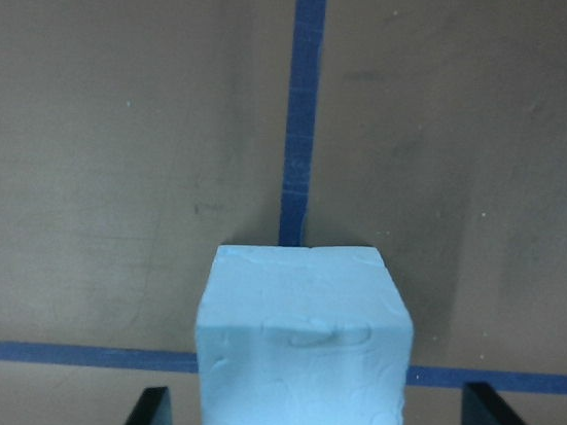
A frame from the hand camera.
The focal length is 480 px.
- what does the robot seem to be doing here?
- it seems to be lining up to grab a light blue block.
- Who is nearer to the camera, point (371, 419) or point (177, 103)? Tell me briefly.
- It's point (371, 419).
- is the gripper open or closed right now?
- it looks open
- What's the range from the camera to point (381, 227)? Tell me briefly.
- 182 mm or so.
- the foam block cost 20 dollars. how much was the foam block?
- 20 dollars
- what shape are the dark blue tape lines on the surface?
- long straight strips
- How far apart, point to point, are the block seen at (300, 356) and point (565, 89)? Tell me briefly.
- Around 129 mm.
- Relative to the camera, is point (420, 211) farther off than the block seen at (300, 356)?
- Yep.
